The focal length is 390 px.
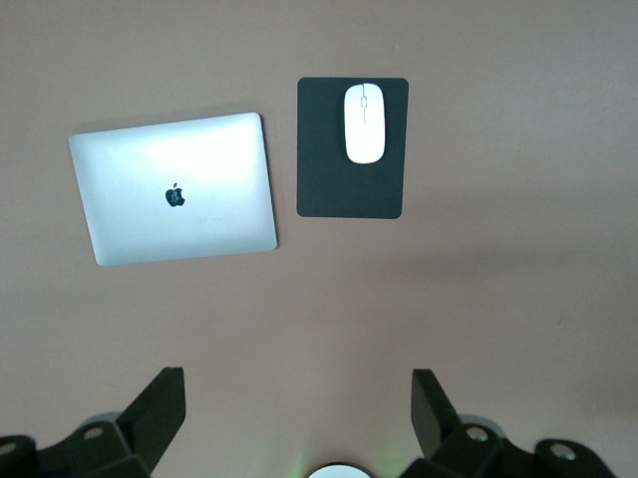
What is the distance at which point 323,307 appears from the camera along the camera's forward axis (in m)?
0.644

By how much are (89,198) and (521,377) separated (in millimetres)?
779

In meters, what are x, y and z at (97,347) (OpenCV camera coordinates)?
(-0.395, 0.182, 0.673)

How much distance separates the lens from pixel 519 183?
0.592 metres

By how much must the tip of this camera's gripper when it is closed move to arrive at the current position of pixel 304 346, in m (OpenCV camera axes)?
(-0.020, 0.113, 0.494)

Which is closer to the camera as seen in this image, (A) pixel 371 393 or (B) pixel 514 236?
(B) pixel 514 236

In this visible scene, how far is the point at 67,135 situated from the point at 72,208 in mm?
115

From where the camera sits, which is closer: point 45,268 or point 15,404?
point 45,268

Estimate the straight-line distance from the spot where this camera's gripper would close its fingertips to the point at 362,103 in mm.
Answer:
478

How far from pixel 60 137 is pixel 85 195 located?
3.78 inches

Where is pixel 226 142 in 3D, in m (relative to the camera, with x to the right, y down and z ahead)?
(-0.145, -0.153, 0.586)

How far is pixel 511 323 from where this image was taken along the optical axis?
63.8cm

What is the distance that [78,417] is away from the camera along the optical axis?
70.3cm

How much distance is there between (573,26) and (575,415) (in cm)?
62.8

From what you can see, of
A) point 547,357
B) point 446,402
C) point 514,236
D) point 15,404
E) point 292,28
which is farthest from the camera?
point 15,404

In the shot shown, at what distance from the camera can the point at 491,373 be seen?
65.7 centimetres

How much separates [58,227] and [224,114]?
33.7 centimetres

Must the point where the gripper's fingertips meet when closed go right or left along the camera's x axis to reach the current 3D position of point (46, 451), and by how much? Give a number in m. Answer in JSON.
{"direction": "left", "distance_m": 0.066}

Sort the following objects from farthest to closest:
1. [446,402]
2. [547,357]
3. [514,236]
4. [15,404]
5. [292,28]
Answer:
[15,404]
[547,357]
[514,236]
[292,28]
[446,402]

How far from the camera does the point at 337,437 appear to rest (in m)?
0.692

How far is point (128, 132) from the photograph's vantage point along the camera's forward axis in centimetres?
59.2

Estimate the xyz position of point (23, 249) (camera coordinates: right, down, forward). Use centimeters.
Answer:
(-50.1, 1.0, 64.2)

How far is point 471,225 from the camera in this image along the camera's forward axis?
608 mm

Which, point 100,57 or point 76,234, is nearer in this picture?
point 100,57

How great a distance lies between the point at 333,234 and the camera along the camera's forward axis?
619mm

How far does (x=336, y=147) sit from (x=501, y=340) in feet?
1.377

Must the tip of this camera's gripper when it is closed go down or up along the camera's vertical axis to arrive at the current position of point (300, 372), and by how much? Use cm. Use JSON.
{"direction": "down", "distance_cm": 16.3}
